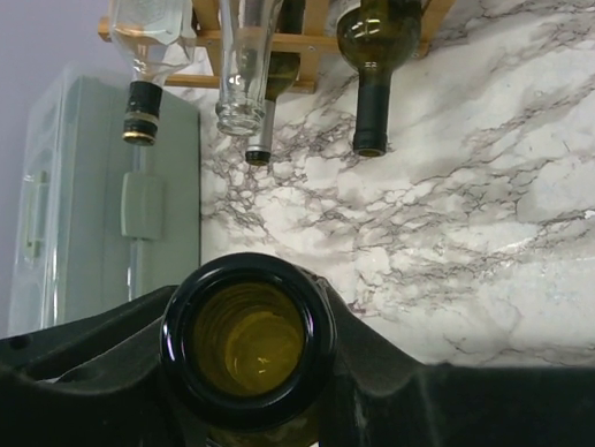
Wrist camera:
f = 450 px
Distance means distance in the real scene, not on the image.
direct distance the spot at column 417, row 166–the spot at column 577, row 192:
6 inches
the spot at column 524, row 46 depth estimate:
16 inches
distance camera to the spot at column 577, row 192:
14 inches
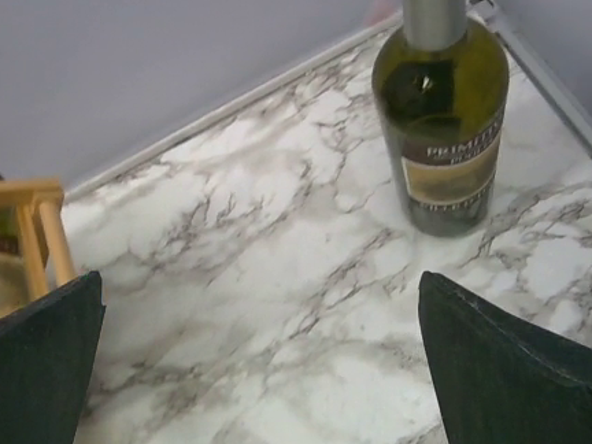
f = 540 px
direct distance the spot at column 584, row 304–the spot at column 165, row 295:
14 inches
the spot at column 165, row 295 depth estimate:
20 inches
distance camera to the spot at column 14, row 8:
15 inches
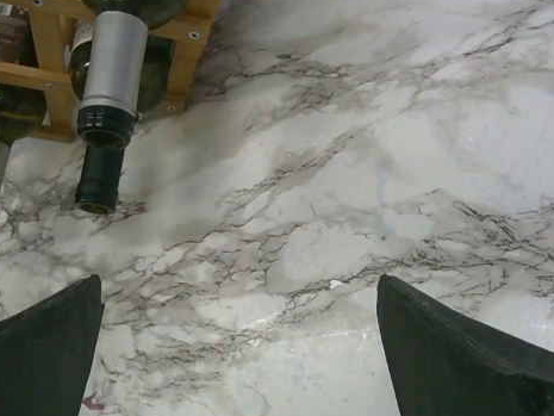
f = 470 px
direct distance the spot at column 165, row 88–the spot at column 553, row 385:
14 inches
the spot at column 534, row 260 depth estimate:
11 inches
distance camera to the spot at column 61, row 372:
5 inches
